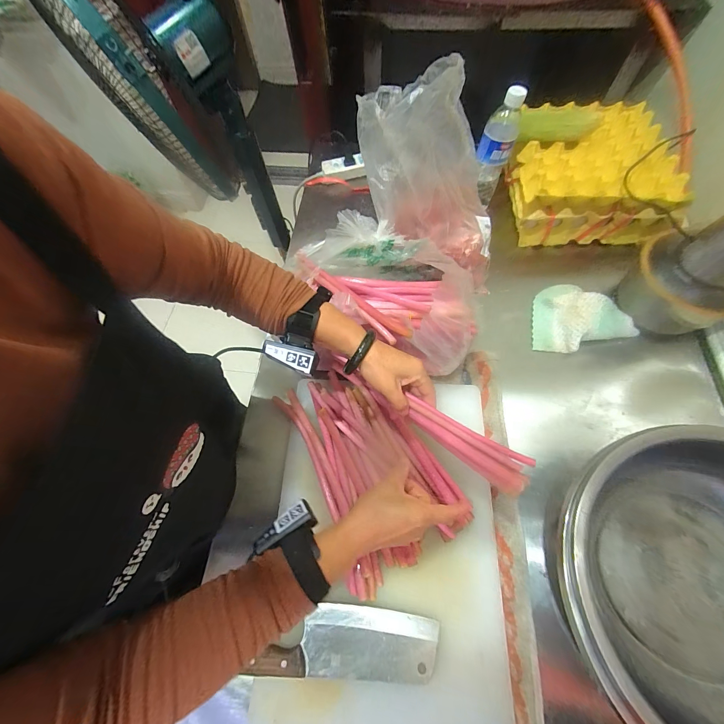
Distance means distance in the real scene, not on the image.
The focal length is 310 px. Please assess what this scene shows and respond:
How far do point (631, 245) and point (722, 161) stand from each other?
19.4 cm

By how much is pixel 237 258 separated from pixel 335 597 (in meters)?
0.457

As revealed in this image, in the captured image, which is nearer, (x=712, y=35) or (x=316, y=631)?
(x=316, y=631)

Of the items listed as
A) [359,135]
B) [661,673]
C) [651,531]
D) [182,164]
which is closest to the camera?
[661,673]

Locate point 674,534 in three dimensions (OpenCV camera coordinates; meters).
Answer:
(0.423, 0.233, 0.414)

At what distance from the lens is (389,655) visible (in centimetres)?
38.5

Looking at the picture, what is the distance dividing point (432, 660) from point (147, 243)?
563mm

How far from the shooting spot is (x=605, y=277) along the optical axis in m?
0.642

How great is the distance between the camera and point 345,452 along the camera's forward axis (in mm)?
476

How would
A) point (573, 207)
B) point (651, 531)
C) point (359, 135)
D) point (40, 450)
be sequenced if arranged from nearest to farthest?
point (40, 450)
point (651, 531)
point (359, 135)
point (573, 207)

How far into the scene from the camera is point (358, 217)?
516mm

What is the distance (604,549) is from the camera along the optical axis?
41.8 cm

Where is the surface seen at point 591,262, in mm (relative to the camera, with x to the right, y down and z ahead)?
(493, -213, 658)

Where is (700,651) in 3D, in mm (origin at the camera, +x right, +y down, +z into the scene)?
(397, 339, 359)

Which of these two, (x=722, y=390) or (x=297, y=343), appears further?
(x=722, y=390)

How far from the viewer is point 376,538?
32.2 centimetres

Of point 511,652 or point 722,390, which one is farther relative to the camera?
point 722,390

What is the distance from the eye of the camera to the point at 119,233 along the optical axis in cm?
26.1

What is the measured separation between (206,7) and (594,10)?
2.604 feet

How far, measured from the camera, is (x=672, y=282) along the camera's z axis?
19.34 inches

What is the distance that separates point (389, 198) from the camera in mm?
530

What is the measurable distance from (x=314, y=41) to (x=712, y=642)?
1.339 meters

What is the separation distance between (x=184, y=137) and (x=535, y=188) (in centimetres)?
66.0
